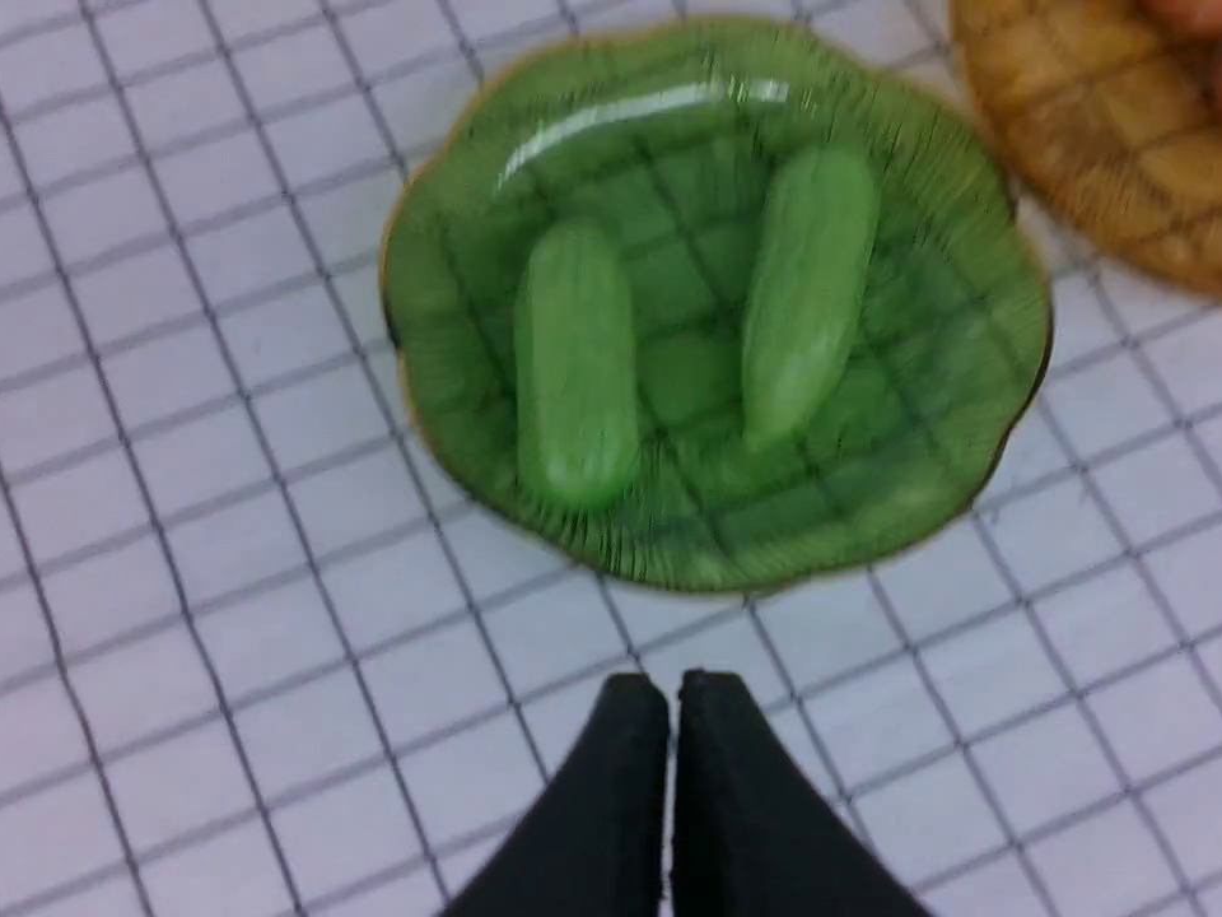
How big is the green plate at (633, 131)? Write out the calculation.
Physical size ≈ 24.8 cm
Edges: (435, 155), (996, 458)
Size in the image = √((996 - 435)² + (458 - 155)²) = 638 px
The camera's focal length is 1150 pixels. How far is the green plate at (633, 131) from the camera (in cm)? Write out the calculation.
Distance = focal length × physical size / size in the image = 1150 × 24.8 / 638 = 44.7 cm
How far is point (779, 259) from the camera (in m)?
0.437
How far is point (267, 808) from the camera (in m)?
0.416
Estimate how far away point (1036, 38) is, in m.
0.511
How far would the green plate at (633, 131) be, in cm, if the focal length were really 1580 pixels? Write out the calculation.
Distance = focal length × physical size / size in the image = 1580 × 24.8 / 638 = 61.4 cm
